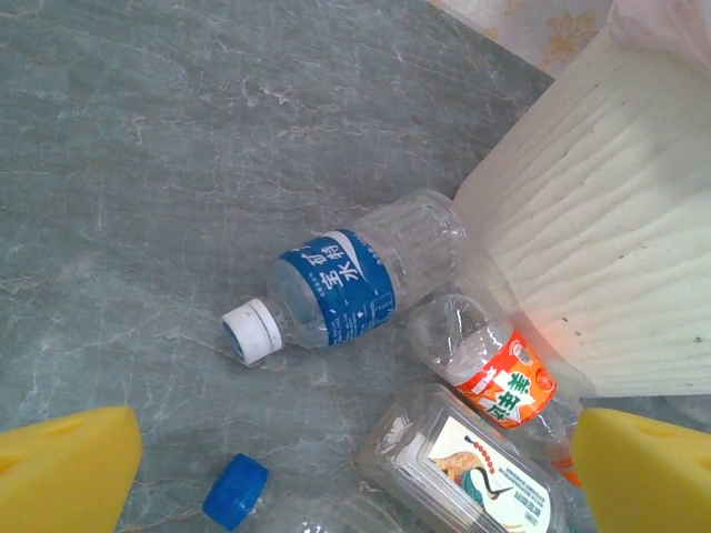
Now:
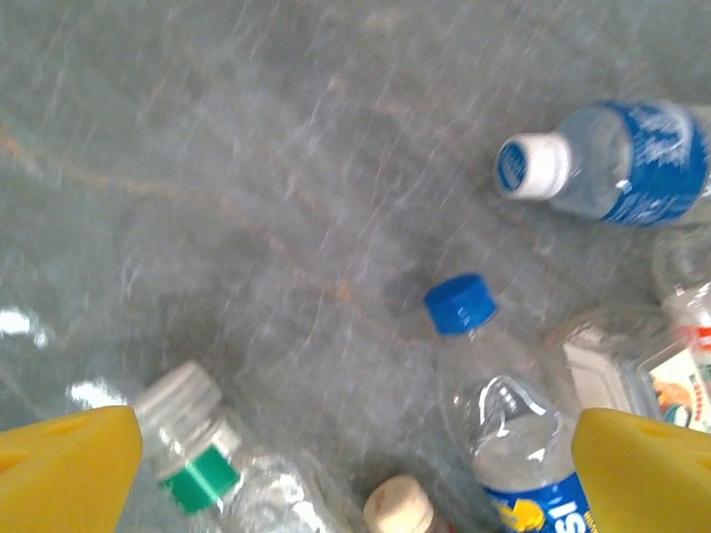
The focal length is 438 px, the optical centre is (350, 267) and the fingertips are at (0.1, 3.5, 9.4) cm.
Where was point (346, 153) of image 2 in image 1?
[84, 398]
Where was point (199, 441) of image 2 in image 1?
out of view
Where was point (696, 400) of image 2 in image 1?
[482, 455]
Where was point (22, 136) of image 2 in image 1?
out of view
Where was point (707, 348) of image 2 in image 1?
[481, 395]
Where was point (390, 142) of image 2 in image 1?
[127, 366]
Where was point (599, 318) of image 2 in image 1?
[398, 410]
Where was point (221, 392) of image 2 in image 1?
out of view
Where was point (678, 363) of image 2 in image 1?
[449, 433]
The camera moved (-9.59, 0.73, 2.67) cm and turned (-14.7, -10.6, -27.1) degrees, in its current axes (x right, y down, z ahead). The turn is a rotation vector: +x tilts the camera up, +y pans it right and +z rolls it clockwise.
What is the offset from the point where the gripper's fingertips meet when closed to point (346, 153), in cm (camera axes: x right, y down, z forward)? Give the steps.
Same point in image 1: (84, 398)
Lens distortion: small
Corrected for the turn = (84, 398) rotated by (14.7, 10.6, 27.1) degrees = (182, 176)
Parallax in x = 182 - 346 = -164 px
Pixels from centre = 182 - 350 = -168 px
Depth = (focal length * move right - pixels from centre * move ahead) / parallax = (438 * (-9.59) - (-168) * 2.67) / (-164) = (-4200.42 - (-448.56)) / (-164) = -3751.86 / (-164) = 22.9 cm
Right of the camera = (x - centre x) * depth / focal length = (346 - 350) * 22.9 / 438 = -0.2 cm
Down from the camera = (y - centre y) * depth / focal length = (153 - 267) * 22.9 / 438 = -6.0 cm
From the fingertips = (right, down, depth) - fingertips = (-0.2, -6.0, 22.9) - (0.1, 3.5, 9.4) = (-0.3, -9.5, 13.5) cm
Between the fingers? no
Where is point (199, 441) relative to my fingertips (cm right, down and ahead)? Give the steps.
Same point in image 1: out of view, so can't triangulate
Depth by eye ≈ 16.8 cm
Right of the camera = (x - centre x) * depth / focal length = (199 - 350) * 16.8 / 438 = -5.8 cm
Down from the camera = (y - centre y) * depth / focal length = (441 - 267) * 16.8 / 438 = 6.7 cm
From the fingertips = (right, down, depth) - fingertips = (-5.8, 6.7, 16.8) - (0.1, 3.5, 9.4) = (-5.9, 3.2, 7.4) cm
Between the fingers? no
